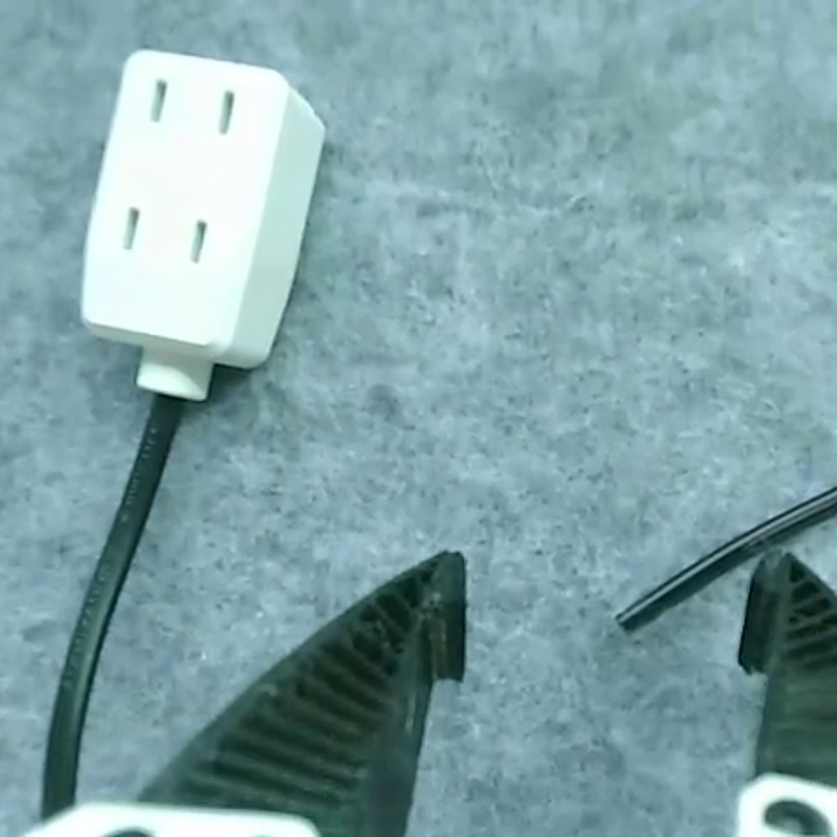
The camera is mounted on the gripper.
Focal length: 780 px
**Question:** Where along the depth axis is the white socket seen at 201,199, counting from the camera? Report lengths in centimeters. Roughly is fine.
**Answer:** I'd estimate 13cm.

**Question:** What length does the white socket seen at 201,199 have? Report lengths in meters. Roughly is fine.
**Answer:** I make the white socket seen at 201,199 about 0.06m.

